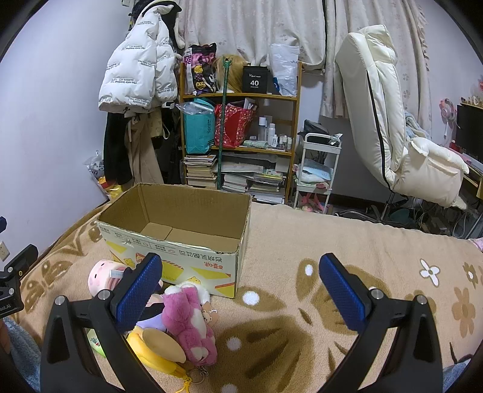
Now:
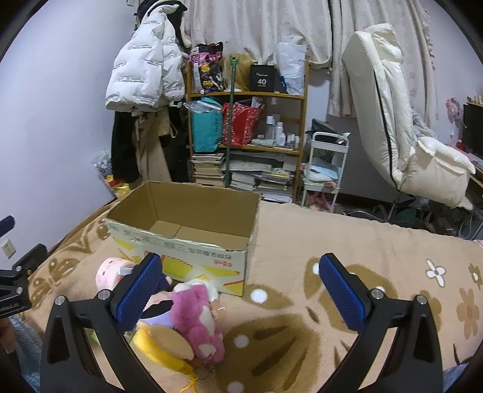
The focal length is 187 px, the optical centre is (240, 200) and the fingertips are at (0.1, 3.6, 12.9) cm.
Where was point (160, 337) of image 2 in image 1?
[151, 340]
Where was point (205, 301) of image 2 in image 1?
[197, 304]
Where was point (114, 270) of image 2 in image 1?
[106, 272]
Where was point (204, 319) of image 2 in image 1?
[195, 321]
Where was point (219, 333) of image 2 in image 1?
[211, 336]
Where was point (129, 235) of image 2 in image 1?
[120, 237]
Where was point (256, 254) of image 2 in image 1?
[247, 256]
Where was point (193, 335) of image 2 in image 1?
[185, 338]
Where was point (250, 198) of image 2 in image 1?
[241, 200]
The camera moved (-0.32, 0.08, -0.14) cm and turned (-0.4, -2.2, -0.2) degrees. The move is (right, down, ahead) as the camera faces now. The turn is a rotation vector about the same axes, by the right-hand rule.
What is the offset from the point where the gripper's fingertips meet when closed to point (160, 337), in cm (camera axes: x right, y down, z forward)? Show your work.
Match in image 1: (151, 340)
Lens distortion: too large to triangulate
Depth ≈ 12.6 cm
Right of the camera ≈ -7.4 cm
Down from the camera ≈ 12.6 cm
From the fingertips = (right, down, depth) - fingertips = (-7.4, 12.6, 12.6) - (0.1, 3.6, 12.9) = (-7.5, 9.0, -0.3) cm
Between the fingers? no
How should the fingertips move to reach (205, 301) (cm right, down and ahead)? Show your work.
Match in image 1: (197, 304)
Lens distortion: too large to triangulate
Depth ≈ 20.2 cm
Right of the camera ≈ -4.3 cm
Down from the camera ≈ 12.3 cm
From the fingertips = (right, down, depth) - fingertips = (-4.3, 12.3, 20.2) - (0.1, 3.6, 12.9) = (-4.4, 8.7, 7.3) cm
Between the fingers? no
